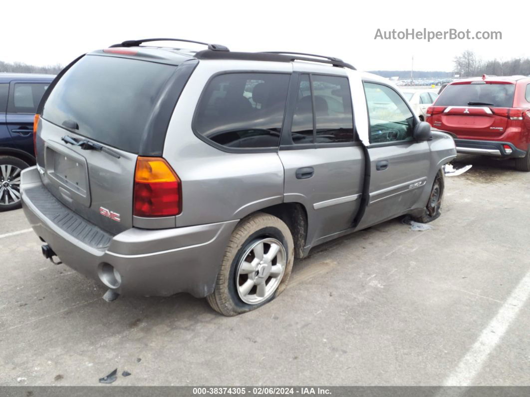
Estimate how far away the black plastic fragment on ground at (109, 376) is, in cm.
248.8
